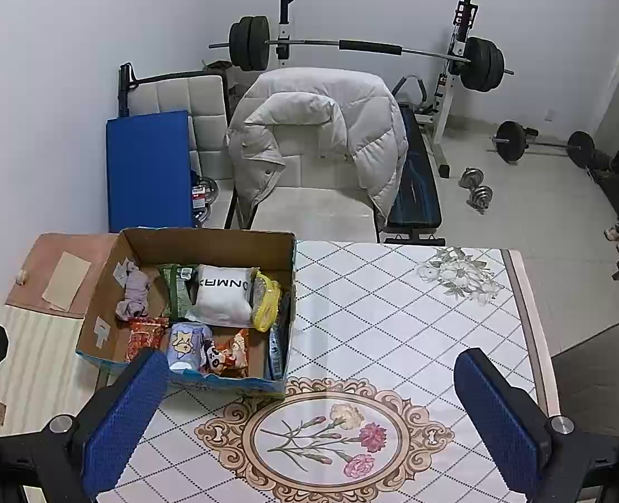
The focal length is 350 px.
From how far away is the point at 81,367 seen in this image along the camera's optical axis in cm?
50.6

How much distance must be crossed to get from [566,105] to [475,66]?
1141 mm

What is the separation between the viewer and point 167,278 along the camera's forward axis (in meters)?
0.564

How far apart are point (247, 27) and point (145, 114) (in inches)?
31.05

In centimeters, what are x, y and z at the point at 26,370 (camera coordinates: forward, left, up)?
(48.4, 56.6, -23.8)

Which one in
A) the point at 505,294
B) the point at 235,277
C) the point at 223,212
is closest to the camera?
the point at 235,277

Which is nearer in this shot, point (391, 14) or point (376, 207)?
point (376, 207)

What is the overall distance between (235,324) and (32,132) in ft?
2.307

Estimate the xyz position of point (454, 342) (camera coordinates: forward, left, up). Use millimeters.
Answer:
(557, -256, -160)

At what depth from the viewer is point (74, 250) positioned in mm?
665

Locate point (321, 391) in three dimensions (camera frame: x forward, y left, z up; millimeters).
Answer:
(508, -18, -219)

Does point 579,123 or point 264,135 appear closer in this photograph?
point 264,135

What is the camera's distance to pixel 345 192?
118.9 cm

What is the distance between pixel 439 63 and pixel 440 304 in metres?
1.839

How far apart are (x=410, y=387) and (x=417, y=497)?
0.184 meters

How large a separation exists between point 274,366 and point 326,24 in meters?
1.876

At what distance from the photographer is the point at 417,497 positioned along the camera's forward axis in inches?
15.74

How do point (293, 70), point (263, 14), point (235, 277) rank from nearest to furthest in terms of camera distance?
point (235, 277), point (293, 70), point (263, 14)

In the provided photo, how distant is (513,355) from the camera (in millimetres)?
535

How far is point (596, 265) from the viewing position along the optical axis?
149.8cm

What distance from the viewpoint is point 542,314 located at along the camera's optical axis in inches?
52.14

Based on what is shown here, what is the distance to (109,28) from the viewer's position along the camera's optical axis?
2.642ft

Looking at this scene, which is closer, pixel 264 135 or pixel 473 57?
pixel 264 135
